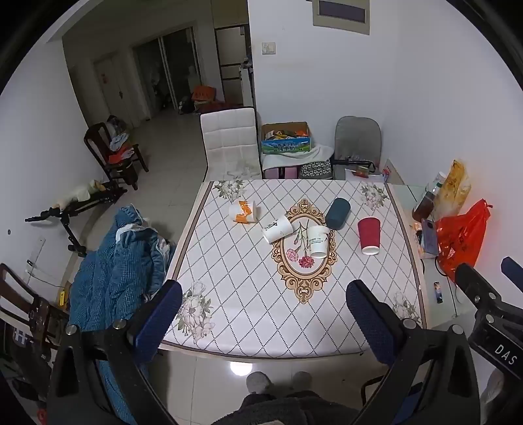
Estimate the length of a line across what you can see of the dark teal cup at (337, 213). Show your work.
Physical span ≈ 7.3 cm
Endpoints: (328, 209), (347, 218)
Span in pixels = √((347 − 328)² + (218 − 209)²) = 21 px
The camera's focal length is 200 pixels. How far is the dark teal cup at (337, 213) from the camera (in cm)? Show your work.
Depth = focal length × physical span / span in pixels = 200 × 7.3 / 21 = 69.5 cm
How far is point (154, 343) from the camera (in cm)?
7.4
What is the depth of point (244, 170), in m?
1.413
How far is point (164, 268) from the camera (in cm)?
102.9
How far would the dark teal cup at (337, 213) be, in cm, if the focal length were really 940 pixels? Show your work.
Depth = focal length × physical span / span in pixels = 940 × 7.3 / 21 = 326.8 cm
